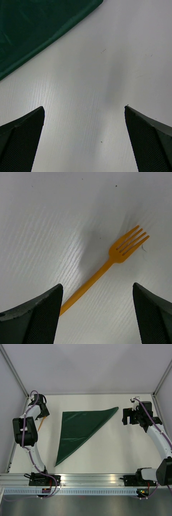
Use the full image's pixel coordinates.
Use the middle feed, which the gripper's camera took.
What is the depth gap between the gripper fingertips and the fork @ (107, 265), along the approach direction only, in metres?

0.035 metres

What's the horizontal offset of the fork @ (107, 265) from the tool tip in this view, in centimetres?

1.3 centimetres to the right

